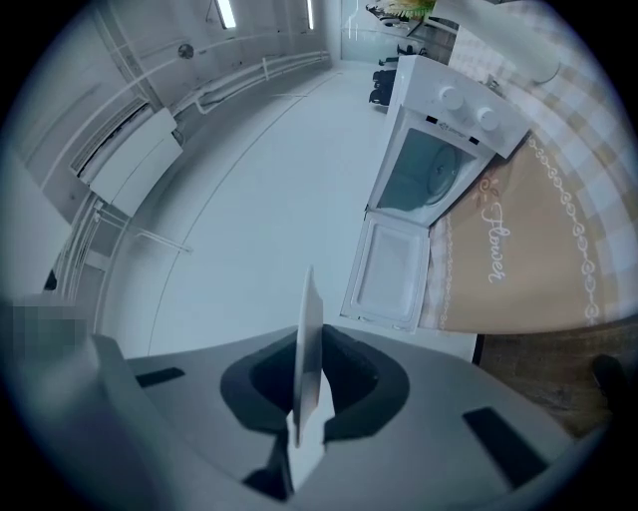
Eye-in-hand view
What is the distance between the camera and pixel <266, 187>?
Approximately 1011 millimetres.

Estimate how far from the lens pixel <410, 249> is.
About 445 millimetres from the camera.

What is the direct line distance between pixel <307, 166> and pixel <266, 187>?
It's about 354 millimetres.

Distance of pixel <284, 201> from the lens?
Roughly 952 millimetres from the viewpoint.

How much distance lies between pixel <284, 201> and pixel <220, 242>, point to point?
Approximately 496 millimetres.

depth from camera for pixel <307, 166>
The depth is 1067 millimetres.

